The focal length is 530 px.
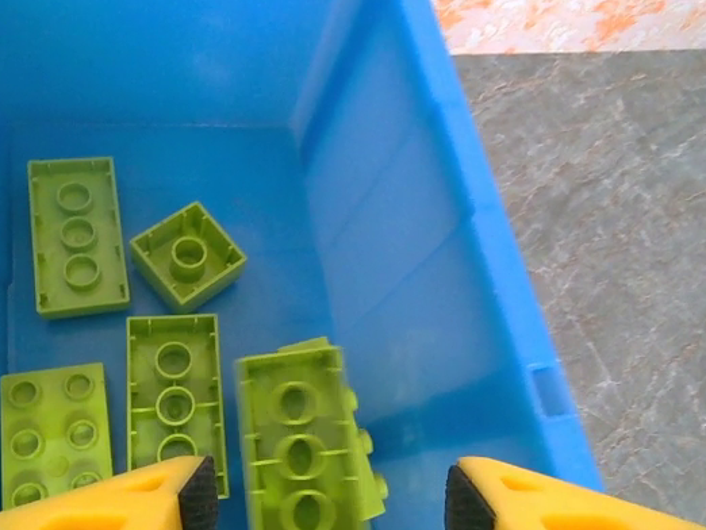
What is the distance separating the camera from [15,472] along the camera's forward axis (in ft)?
0.51

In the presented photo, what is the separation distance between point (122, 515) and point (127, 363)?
0.389 ft

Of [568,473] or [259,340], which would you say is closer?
[568,473]

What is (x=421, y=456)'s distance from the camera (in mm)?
167

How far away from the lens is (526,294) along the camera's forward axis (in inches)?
5.29

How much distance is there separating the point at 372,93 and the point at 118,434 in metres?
0.15

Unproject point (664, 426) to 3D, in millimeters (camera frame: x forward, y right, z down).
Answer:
(273, 158, 82)

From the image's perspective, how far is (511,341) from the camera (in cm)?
12.8

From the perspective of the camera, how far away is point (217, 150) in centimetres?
24.7

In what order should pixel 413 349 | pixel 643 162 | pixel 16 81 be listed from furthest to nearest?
1. pixel 643 162
2. pixel 16 81
3. pixel 413 349

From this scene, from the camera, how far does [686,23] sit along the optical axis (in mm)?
398

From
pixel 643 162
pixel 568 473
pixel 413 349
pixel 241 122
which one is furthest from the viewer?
pixel 643 162

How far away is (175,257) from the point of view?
0.20 metres

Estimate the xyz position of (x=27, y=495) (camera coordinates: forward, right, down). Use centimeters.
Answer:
(15.4, -9.9, 7.1)

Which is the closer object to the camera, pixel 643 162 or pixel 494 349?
pixel 494 349

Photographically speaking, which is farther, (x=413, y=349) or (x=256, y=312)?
(x=256, y=312)

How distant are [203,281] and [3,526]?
0.488ft

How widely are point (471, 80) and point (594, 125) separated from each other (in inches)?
3.51

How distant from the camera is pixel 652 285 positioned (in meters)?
0.31

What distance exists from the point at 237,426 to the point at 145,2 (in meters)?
0.16

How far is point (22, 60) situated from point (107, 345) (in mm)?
109

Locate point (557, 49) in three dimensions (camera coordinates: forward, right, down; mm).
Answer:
(373, 139, -146)

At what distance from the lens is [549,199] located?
1.028ft
